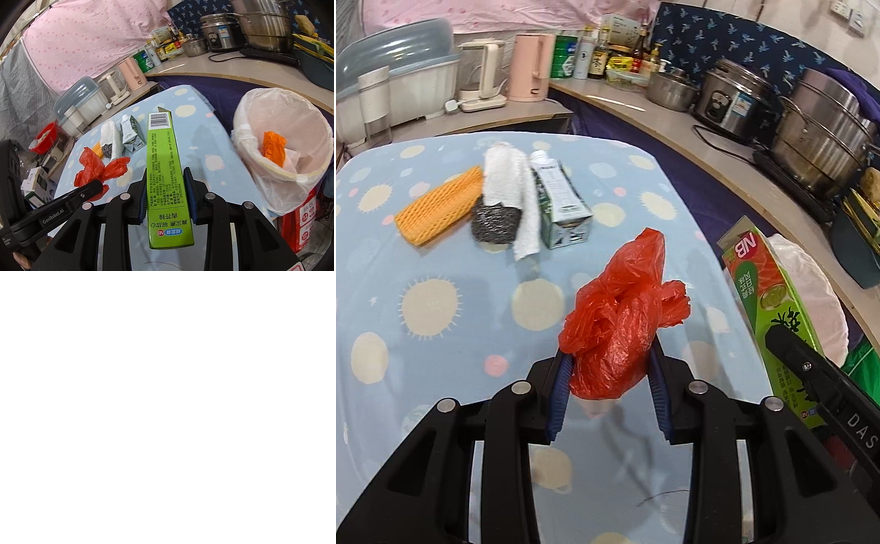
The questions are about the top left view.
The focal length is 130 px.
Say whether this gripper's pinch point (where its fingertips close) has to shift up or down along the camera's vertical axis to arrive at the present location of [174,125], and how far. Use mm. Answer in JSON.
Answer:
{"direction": "up", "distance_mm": 76}

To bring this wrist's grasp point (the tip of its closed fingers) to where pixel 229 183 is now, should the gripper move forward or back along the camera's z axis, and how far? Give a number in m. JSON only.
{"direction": "forward", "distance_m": 0.062}

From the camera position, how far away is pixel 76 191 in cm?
11.3

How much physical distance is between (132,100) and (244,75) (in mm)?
627

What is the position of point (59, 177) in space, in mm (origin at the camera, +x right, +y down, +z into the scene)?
(-796, 277, 674)

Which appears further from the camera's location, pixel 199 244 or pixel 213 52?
pixel 213 52

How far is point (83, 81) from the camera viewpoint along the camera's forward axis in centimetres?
69.4

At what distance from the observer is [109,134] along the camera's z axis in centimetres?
33.5

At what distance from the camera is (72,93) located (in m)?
0.67

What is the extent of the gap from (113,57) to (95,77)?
214 millimetres

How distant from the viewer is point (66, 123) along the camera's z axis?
651 mm

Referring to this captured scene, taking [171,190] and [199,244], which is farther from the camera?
[199,244]

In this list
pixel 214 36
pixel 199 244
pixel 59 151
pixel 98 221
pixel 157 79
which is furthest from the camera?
pixel 157 79

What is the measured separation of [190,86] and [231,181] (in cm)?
41.7

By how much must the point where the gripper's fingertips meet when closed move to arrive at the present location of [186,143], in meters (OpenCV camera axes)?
(0.040, -0.028, 0.157)

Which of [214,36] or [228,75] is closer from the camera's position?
[228,75]

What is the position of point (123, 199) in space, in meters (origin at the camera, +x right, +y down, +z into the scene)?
(-0.028, 0.038, 0.074)

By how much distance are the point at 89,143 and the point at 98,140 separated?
67 millimetres

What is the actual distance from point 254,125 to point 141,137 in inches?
12.52

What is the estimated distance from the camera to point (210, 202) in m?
0.07

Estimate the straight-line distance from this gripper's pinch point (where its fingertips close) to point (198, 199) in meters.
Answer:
0.06

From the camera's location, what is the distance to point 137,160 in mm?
309

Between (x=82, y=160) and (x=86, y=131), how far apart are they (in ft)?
2.30

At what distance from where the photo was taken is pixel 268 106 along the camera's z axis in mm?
263

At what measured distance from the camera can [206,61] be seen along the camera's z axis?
554 mm

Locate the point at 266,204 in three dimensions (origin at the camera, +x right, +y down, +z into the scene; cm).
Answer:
(15.4, 10.0, 13.9)

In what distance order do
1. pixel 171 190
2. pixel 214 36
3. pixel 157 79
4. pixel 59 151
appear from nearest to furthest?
pixel 171 190, pixel 214 36, pixel 59 151, pixel 157 79
